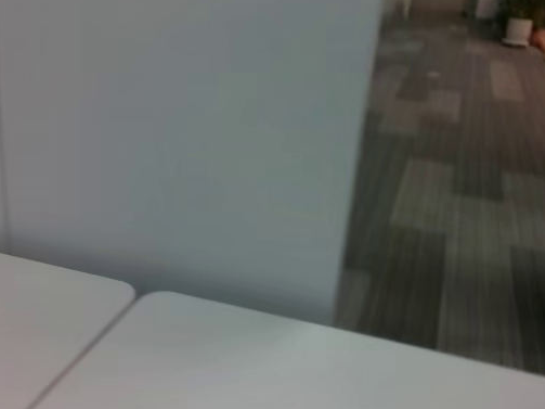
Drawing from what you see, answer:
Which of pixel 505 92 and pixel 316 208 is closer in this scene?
pixel 316 208

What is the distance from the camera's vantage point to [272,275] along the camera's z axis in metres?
0.709

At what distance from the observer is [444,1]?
5.475 m

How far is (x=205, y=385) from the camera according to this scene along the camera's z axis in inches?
22.42

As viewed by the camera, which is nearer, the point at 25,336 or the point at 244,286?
the point at 25,336

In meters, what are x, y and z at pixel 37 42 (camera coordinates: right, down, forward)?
(-0.244, -0.168, 0.681)

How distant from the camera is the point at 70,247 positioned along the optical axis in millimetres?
764

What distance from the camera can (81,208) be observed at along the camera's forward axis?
741mm

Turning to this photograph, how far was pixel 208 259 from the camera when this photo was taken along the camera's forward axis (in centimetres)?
72.3

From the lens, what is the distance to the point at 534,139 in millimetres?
3063

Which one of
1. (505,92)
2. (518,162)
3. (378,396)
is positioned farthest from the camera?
(505,92)

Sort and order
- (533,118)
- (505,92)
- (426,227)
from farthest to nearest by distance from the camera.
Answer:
(505,92) > (533,118) > (426,227)

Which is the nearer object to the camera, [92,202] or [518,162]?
[92,202]

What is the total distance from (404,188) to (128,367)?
77.03 inches

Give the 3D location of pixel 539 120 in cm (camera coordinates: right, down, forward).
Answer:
(131.2, -41.3, 332.9)

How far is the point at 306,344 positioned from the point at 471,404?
15.4cm

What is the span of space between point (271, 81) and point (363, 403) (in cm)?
30.3

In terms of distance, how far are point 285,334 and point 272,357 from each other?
41 mm

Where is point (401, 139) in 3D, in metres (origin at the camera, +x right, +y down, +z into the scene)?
(0.573, -0.290, 2.961)

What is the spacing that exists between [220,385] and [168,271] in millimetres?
202

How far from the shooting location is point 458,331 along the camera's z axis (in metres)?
1.616

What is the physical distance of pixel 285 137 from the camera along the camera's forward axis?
650 millimetres

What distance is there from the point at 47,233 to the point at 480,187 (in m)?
2.011
